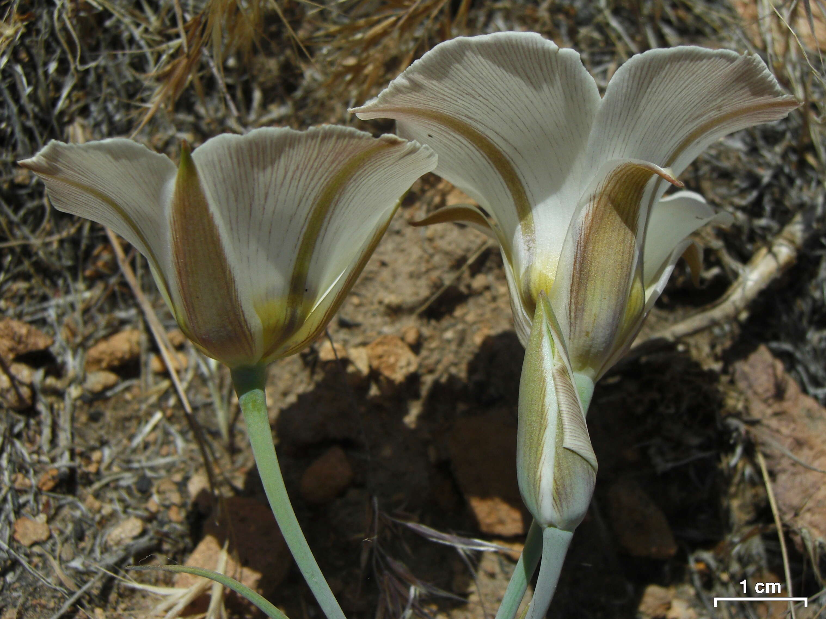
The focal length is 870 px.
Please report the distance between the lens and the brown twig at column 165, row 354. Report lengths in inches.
The camera is 5.2 inches from the brown twig at column 165, row 354.
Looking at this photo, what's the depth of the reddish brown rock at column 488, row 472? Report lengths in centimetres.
Estimated at 12.8 centimetres.
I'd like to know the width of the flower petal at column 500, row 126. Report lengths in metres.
0.023 metres, roughly.
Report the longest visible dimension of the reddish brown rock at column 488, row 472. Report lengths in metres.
Around 0.018 metres, longest side.
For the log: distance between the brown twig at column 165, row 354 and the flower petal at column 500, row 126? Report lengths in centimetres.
Close to 6.5 centimetres.
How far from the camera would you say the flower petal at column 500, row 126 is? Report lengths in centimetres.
The camera is 9.7 centimetres from the flower petal at column 500, row 126.
